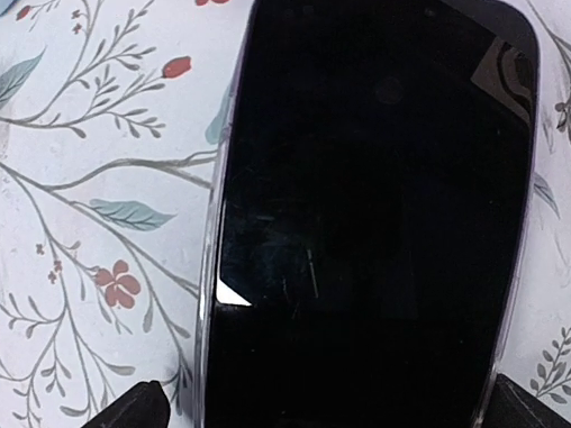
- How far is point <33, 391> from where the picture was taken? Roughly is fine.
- 11 cm
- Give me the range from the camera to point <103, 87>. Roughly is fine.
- 11 cm
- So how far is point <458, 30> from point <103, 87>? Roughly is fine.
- 10 cm
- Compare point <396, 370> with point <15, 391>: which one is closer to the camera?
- Point <396, 370>
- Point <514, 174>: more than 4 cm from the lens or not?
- Yep
